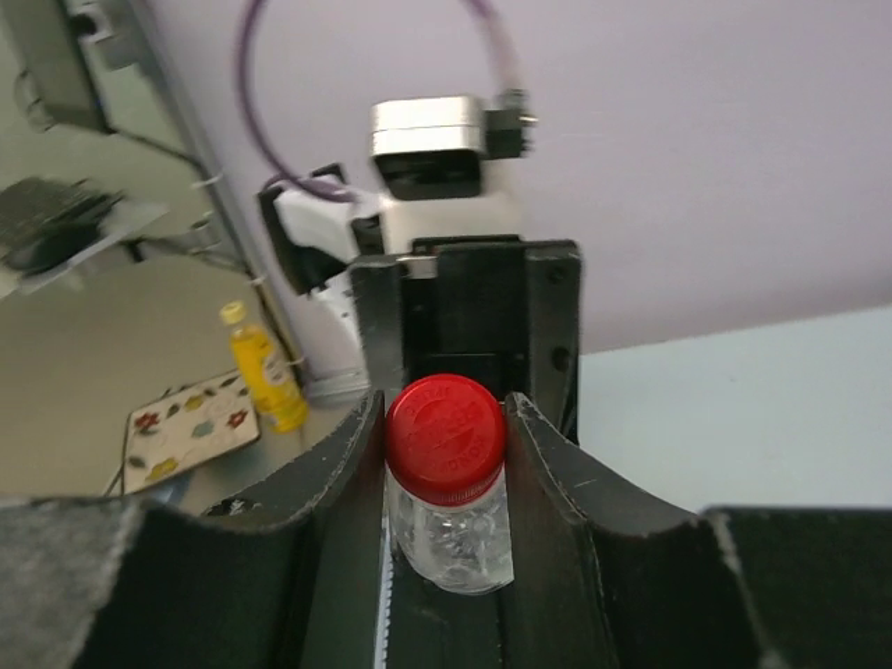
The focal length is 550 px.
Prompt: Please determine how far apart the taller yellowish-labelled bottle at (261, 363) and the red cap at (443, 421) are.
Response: 69.7 centimetres or so.

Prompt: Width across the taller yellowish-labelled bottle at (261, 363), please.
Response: About 6.2 centimetres, judging by the image.

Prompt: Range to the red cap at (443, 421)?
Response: Looks like 13.2 centimetres.

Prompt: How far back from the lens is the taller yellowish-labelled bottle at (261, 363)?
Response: It's 77.5 centimetres away.

